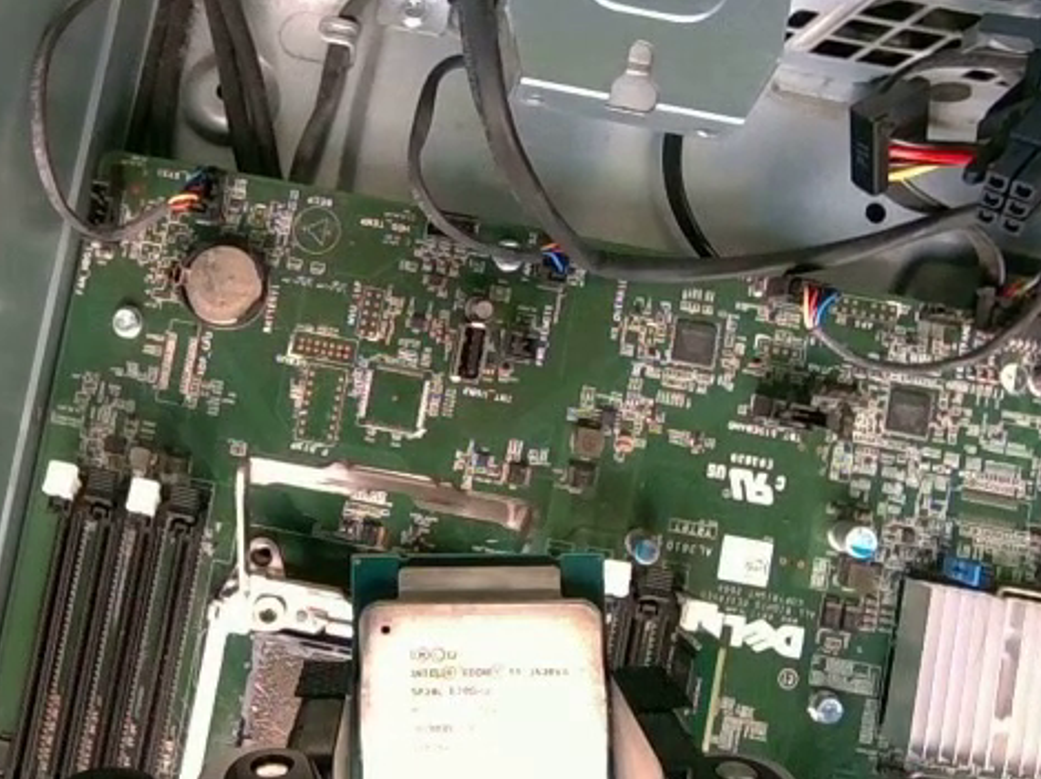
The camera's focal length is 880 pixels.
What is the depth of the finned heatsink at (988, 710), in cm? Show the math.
Physical size ≈ 4.2 cm
Endpoints: (979, 772), (1007, 599)
Apparent size = √((1007 − 979)² + (772 − 599)²) = 175 px
Depth = focal length × physical size / apparent size = 880 × 4.2 / 175 = 21.1 cm
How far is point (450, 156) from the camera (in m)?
0.246
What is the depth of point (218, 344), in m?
0.228
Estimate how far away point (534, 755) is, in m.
0.141
